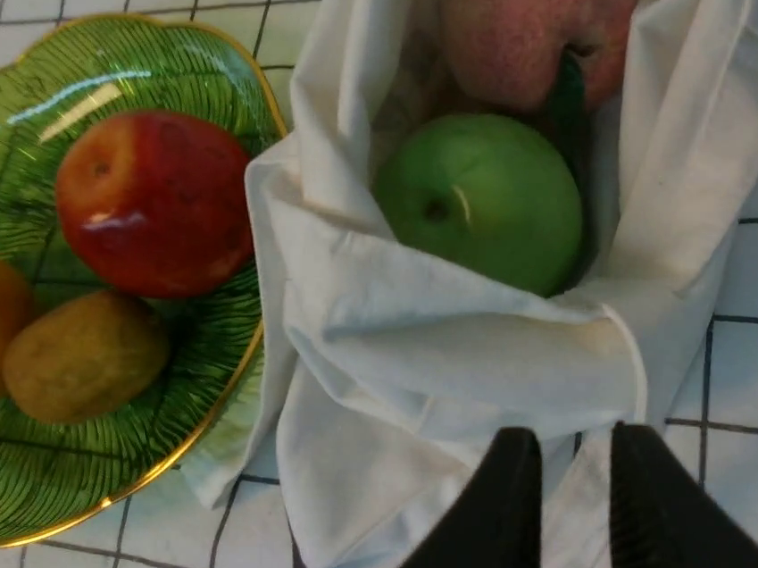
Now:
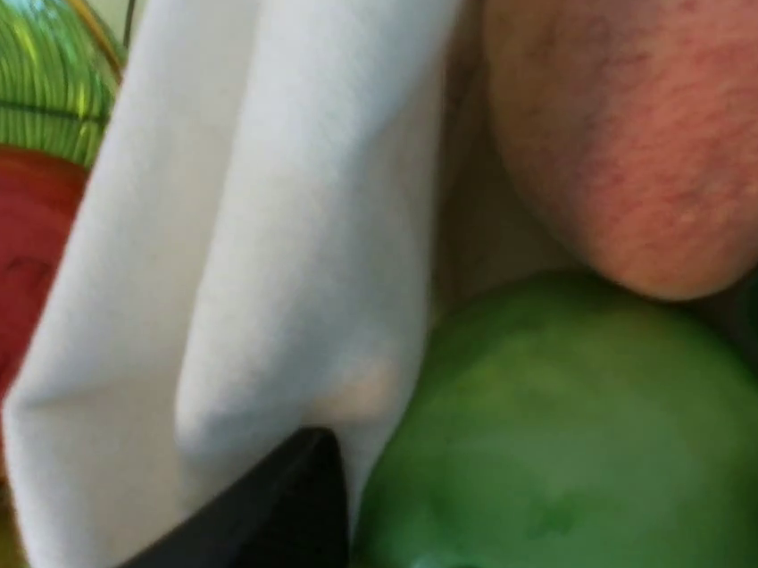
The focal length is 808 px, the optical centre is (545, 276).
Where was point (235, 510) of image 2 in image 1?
on the gripper
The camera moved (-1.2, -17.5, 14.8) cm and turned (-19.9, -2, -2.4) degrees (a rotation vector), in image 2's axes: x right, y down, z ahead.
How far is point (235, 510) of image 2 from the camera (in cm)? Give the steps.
In image 1: it moves with the camera, so can't triangulate
Estimated depth ≈ 9.1 cm
